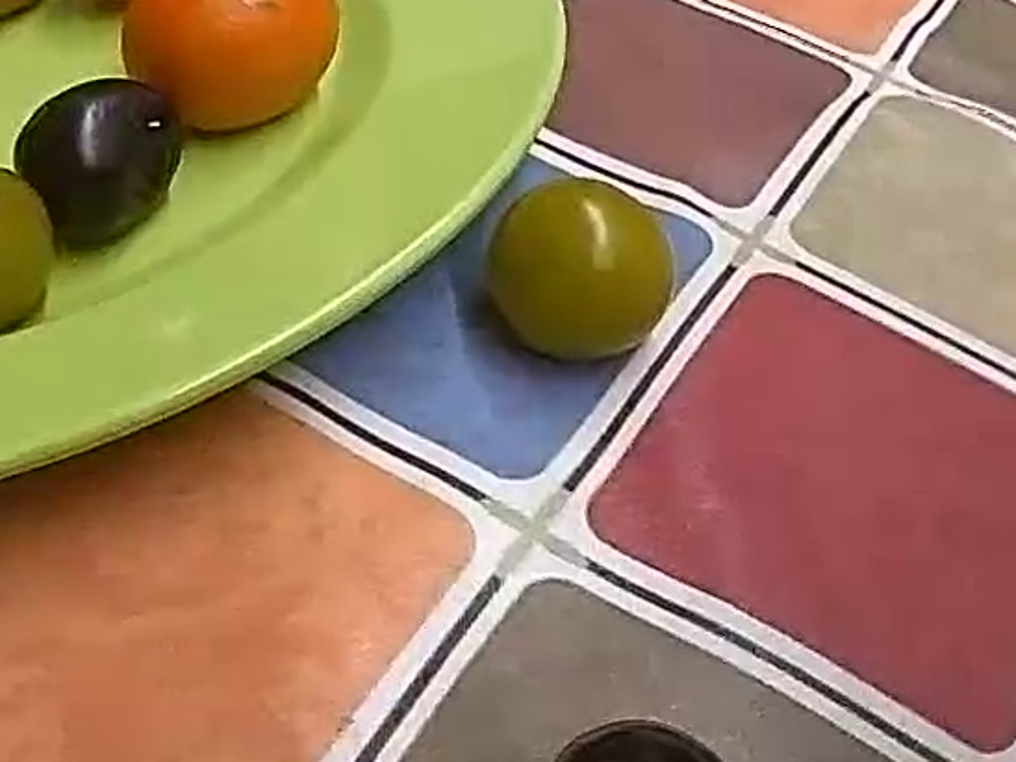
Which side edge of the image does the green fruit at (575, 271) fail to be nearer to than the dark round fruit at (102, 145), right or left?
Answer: left
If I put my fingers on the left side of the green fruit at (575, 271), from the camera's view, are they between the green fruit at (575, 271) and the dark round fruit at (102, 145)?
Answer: yes
